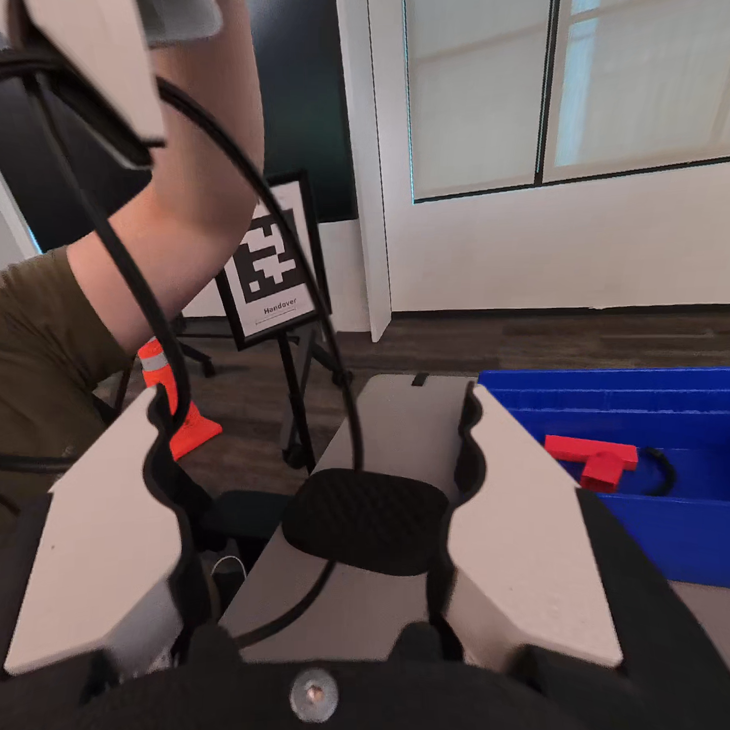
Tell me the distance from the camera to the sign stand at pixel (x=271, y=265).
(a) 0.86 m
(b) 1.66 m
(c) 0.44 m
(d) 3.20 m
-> a
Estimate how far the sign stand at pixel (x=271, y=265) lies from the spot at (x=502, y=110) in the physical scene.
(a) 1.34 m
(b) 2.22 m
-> b
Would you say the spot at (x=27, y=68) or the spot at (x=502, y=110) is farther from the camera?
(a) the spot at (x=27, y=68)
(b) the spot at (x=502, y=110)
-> b
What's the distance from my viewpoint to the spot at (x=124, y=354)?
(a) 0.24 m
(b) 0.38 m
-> b
